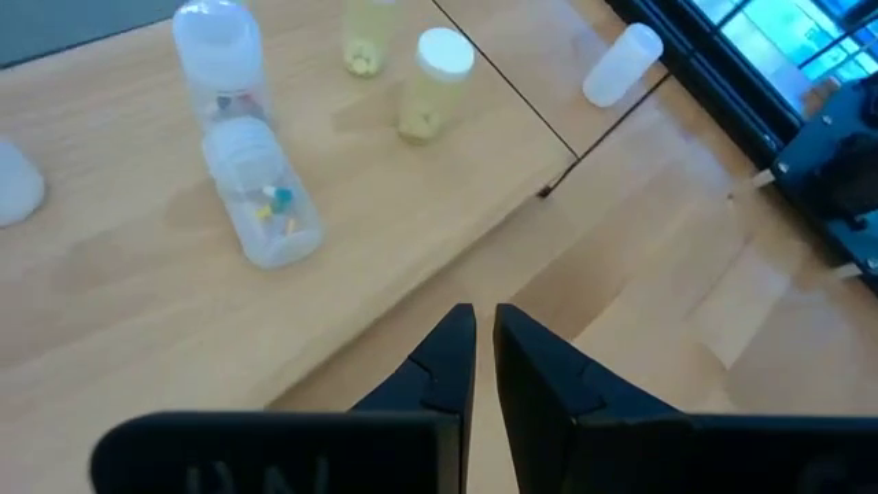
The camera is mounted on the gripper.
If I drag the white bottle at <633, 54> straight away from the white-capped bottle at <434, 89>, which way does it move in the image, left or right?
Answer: right
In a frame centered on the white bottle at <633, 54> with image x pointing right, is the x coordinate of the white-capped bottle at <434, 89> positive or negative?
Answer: negative
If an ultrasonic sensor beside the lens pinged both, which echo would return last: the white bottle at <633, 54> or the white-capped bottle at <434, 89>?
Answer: the white bottle
